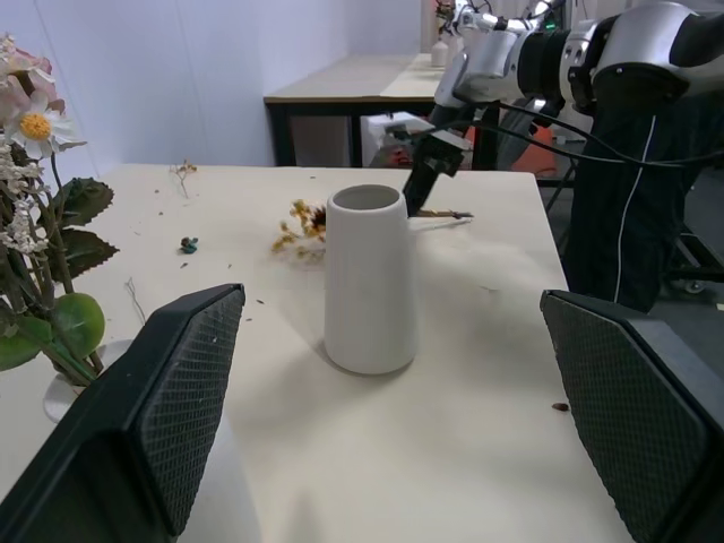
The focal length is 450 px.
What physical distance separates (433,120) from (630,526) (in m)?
0.44

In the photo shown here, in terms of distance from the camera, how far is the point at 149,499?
63mm

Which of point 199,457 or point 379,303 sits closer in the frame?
point 199,457

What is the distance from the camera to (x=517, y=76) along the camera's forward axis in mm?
394

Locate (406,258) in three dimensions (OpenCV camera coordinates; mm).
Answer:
(32, -11, 319)

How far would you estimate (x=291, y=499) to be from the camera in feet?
0.86

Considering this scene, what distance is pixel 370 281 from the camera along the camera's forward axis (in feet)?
1.02

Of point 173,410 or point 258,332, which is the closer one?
point 173,410

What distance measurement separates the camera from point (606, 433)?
77mm

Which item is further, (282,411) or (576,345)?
(282,411)

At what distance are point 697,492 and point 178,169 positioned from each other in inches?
35.09

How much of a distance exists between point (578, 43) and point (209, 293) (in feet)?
1.23

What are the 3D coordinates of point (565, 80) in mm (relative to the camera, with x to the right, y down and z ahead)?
(167, -159, 363)

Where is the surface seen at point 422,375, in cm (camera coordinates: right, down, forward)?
(4.7, 7.9, 34.8)

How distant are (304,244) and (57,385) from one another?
36.3cm

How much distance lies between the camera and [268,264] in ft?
1.66

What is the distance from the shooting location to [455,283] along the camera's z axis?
1.490 ft

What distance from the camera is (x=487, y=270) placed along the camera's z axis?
1.544ft

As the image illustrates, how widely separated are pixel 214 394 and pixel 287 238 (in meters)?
0.48

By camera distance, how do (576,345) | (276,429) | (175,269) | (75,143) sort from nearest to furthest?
(576,345)
(75,143)
(276,429)
(175,269)

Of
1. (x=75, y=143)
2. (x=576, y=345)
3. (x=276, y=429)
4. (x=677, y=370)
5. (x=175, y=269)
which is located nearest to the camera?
(x=677, y=370)

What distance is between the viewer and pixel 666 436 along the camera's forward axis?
0.206ft

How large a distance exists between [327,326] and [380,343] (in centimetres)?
4.7
